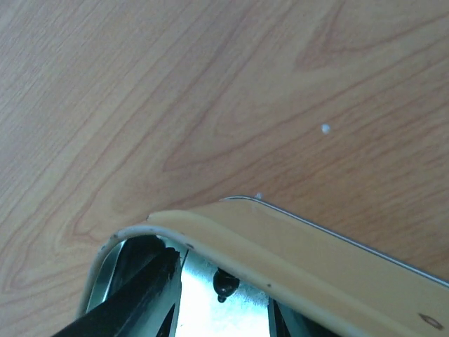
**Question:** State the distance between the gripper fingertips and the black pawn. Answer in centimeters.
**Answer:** 1.6 centimetres

